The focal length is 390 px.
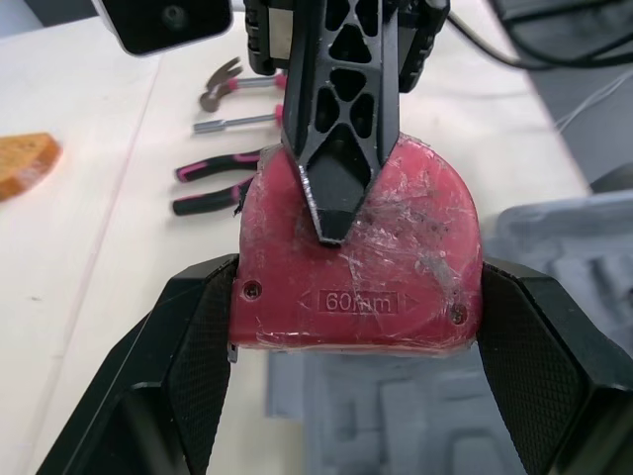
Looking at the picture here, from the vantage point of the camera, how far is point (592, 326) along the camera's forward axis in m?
0.065

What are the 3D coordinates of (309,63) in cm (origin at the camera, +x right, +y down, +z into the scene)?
(-0.2, -4.1, 9.2)

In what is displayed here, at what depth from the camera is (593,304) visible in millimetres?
218

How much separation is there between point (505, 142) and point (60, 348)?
0.379 meters

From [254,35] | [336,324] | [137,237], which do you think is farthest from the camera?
[137,237]

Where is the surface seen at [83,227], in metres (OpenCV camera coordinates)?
(-0.211, -0.009, 0.346)

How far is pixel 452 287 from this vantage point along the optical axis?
86 millimetres

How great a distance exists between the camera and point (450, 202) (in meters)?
0.091

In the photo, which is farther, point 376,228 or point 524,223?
point 524,223

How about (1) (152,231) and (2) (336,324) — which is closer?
(2) (336,324)

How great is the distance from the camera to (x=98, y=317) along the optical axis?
0.295 metres

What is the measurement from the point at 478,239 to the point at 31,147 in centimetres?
44.8

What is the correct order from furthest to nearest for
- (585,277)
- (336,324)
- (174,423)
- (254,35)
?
(585,277) → (254,35) → (336,324) → (174,423)

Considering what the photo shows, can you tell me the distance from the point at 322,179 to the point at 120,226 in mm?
305

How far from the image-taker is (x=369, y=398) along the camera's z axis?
215 millimetres

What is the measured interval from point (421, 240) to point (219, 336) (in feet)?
0.163

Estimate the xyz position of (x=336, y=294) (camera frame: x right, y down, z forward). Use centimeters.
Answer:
(0.4, 1.3, 8.6)

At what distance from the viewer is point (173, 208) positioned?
1.035 ft

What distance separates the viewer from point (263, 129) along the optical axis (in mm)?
367

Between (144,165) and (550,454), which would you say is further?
(144,165)

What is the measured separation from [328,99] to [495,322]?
0.205ft

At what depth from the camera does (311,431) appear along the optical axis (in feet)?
0.681
